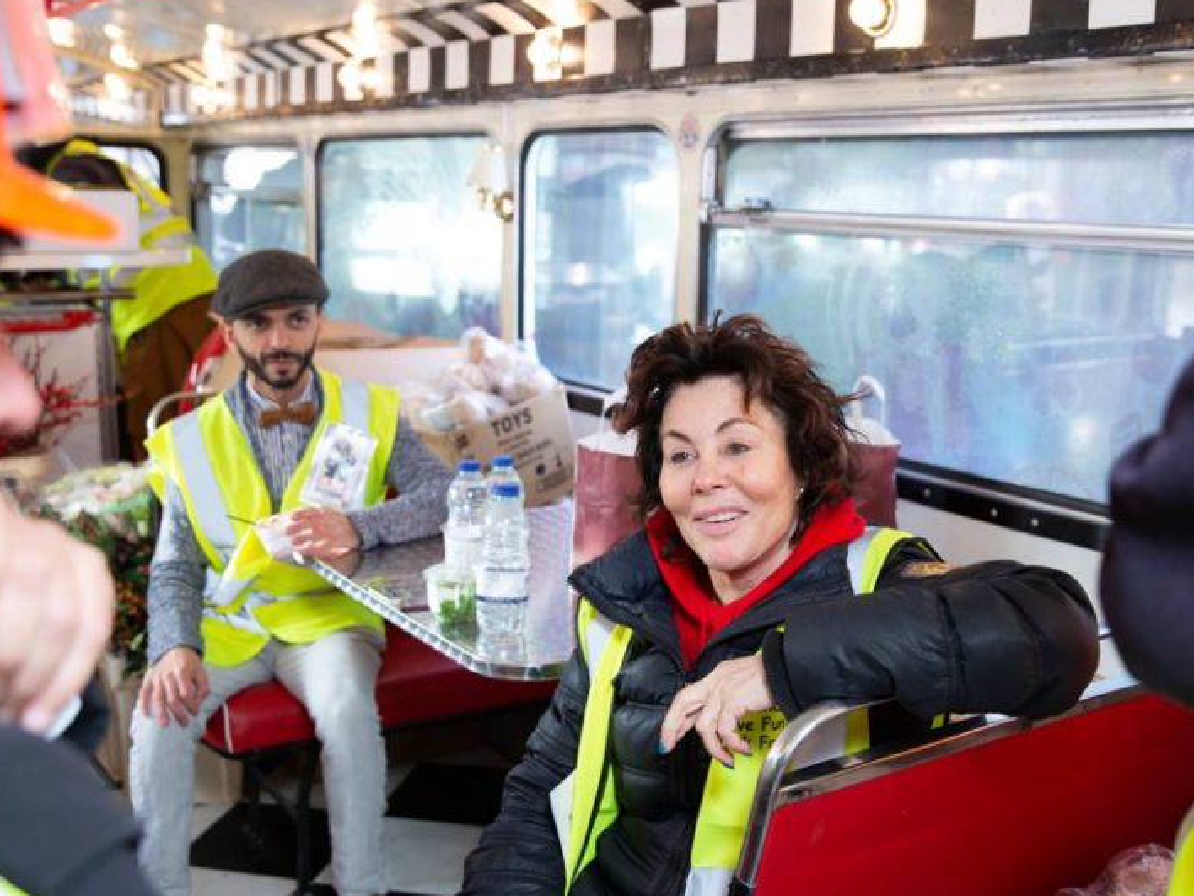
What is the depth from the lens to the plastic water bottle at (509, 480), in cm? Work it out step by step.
Opposite edges: (506, 455), (506, 502)
True span across the view ≈ 11.6 cm
Apparent span = 502 − 455 = 47 px
Focal length ≈ 1380 px
Depth = focal length × true span ÷ apparent span = 1380 × 11.6 ÷ 47 = 340.6 cm
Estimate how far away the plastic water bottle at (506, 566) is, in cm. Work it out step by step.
Opposite edges: (503, 469), (503, 664)
True span across the view ≈ 42.0 cm
Apparent span = 664 − 469 = 195 px
Depth = focal length × true span ÷ apparent span = 1380 × 42.0 ÷ 195 = 297.2 cm
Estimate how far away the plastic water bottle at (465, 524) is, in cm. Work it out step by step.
Opposite edges: (473, 460), (459, 571)
True span across the view ≈ 27.3 cm
Apparent span = √((473 − 459)² + (571 − 460)²) = 112 px
Depth = focal length × true span ÷ apparent span = 1380 × 27.3 ÷ 112 = 336.4 cm
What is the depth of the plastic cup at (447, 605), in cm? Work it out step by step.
Opposite edges: (446, 562), (454, 638)
True span across the view ≈ 16.3 cm
Apparent span = √((454 − 446)² + (638 − 562)²) = 76 px
Depth = focal length × true span ÷ apparent span = 1380 × 16.3 ÷ 76 = 296.0 cm
